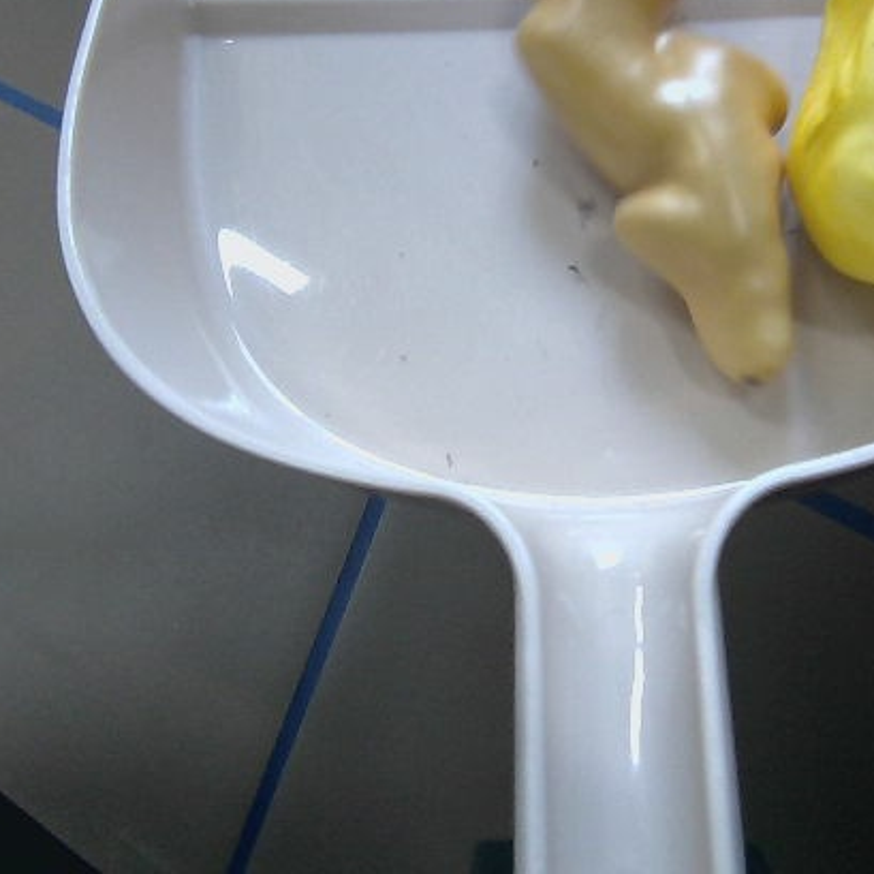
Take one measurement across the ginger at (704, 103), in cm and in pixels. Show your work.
Physical span ≈ 4.4 cm
Endpoints: (590, 160), (770, 72)
Apparent span = √((770 - 590)² + (160 - 72)²) = 200 px
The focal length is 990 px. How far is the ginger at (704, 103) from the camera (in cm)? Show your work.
Distance = focal length × physical span / apparent span = 990 × 4.4 / 200 = 21.8 cm
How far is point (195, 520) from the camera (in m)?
0.541
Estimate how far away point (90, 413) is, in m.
0.565
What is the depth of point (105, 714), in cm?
57.4
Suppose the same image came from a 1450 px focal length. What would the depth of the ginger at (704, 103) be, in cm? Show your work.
Distance = focal length × physical span / apparent span = 1450 × 4.4 / 200 = 31.9 cm
